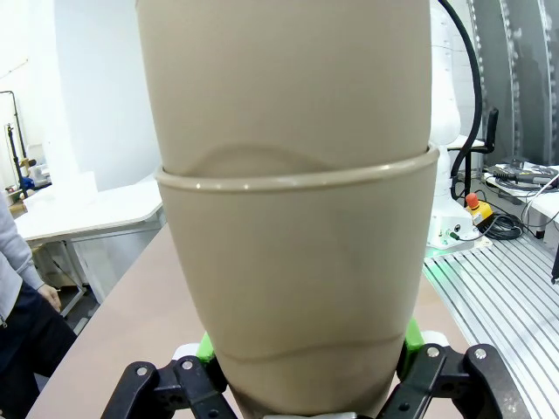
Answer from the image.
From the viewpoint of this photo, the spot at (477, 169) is 3.28 meters away.
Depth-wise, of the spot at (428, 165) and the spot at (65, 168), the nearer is the spot at (428, 165).
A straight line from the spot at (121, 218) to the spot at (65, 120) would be 1.04 meters long.
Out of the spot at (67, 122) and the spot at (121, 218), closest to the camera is the spot at (121, 218).
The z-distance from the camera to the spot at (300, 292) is 0.07 meters.
